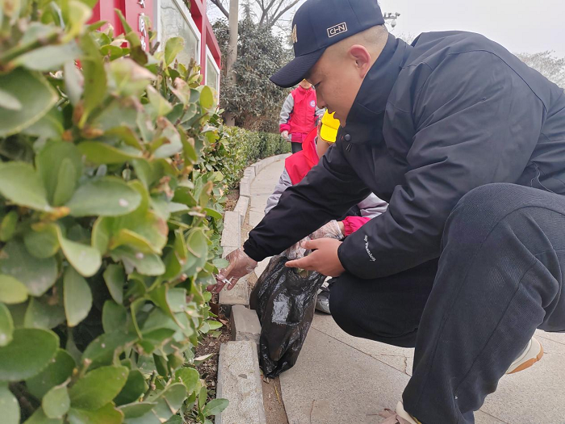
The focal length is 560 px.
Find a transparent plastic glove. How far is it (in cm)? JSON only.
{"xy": [233, 270], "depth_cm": 147.9}
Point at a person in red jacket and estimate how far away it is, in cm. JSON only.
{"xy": [300, 171], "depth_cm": 205.3}
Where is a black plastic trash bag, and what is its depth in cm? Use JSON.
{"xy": [284, 312], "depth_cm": 145.8}
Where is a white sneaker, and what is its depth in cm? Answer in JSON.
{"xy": [527, 356], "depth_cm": 131.2}
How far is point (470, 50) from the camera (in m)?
1.21
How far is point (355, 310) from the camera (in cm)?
137.3
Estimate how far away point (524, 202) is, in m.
1.08
